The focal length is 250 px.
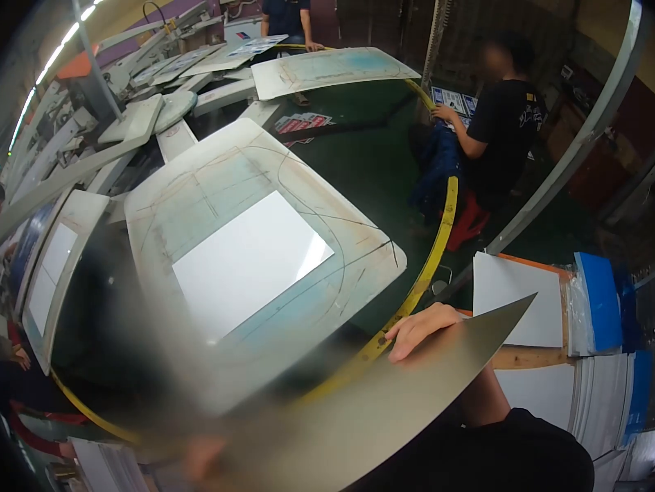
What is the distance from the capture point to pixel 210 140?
84.1 cm

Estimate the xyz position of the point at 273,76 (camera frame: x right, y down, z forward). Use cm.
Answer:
(-30.1, -90.8, 110.5)

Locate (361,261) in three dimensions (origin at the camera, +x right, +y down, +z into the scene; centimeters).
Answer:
(7.5, 3.4, 55.2)

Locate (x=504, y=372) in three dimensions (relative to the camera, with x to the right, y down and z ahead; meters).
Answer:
(0.438, 0.318, 0.455)

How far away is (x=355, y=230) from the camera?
0.598 meters

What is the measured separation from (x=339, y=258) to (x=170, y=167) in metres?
0.761

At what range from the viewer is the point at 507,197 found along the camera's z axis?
133.0 cm

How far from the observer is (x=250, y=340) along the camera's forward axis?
1.508 ft

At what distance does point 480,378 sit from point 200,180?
0.863 m

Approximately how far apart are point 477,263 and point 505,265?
0.093 metres

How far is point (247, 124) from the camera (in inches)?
33.64

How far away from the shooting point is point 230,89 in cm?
108.5

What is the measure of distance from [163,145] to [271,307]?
950 mm

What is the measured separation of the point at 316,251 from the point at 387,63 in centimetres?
123.7

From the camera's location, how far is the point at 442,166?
98.4 centimetres

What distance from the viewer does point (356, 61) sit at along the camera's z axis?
1.132 metres

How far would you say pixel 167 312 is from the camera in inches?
19.19
